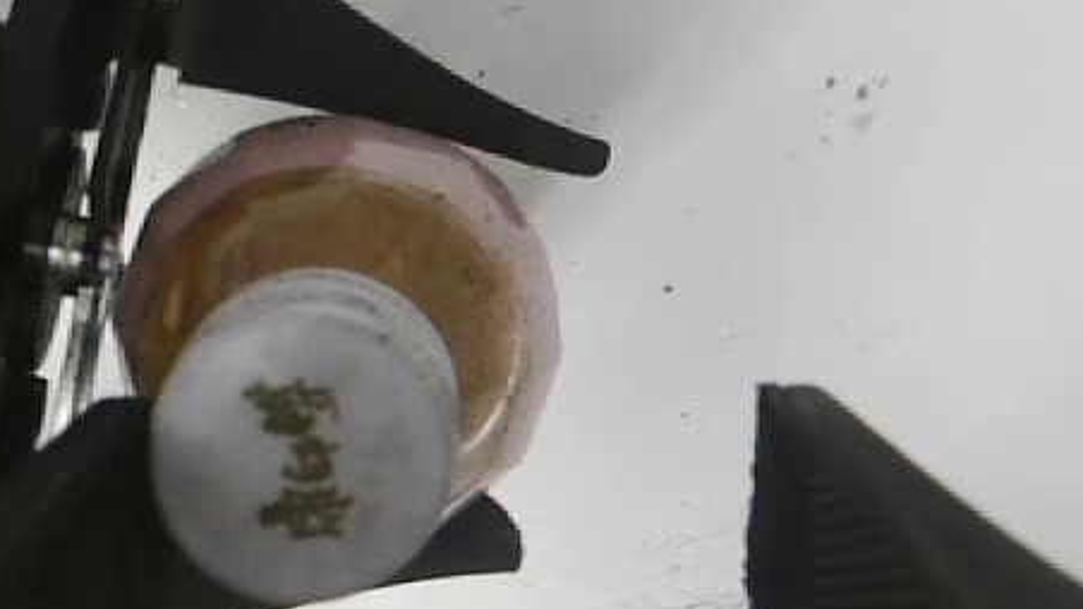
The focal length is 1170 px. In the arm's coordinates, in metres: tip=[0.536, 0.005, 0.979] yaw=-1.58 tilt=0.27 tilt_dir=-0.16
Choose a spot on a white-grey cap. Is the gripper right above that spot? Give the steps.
White-grey cap: pixel (305, 463)
Spot straight below the gripper: (464, 483)
Offset right in the image ≈ -0.016 m
Offset up in the image ≈ 0.004 m
Image right, in the arm's axes = (cos(yaw), sin(yaw)) = (cos(-1.58), sin(-1.58)) = (-0.009, -1.000)
Image up, in the arm's axes = (-sin(yaw), cos(yaw)) = (1.000, -0.009)
Move = offset right × image right + offset up × image up = -0.016 × (-0.009, -1.000) + 0.004 × (1.000, -0.009) = (0.004, 0.016) m
Target = tip + move = (0.536, 0.005) + (0.004, 0.016) = (0.540, 0.021) m
Length of the move = √(0.004² + 0.016²) = 0.016 m
Lined up (within 0.02 m)? 0.016 < 0.02, so yes
